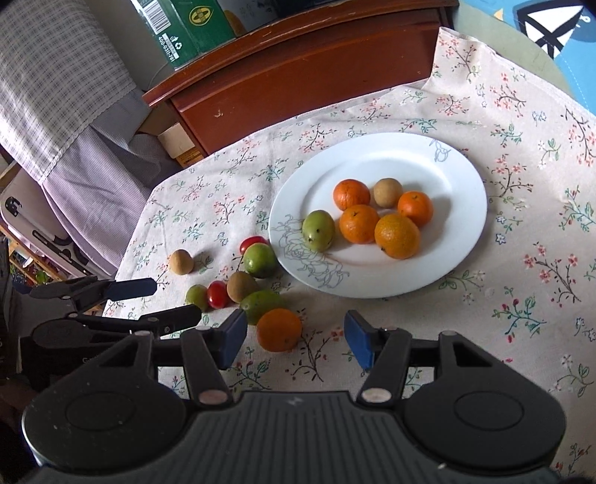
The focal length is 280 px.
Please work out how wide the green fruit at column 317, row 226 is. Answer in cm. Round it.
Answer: Roughly 3 cm.
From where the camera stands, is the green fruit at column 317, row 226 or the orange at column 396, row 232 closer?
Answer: The orange.
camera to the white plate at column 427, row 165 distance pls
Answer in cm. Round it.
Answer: Roughly 25 cm.
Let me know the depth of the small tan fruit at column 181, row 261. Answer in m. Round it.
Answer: Roughly 0.29 m.
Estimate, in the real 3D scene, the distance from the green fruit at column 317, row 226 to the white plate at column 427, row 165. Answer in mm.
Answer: Roughly 134 mm.
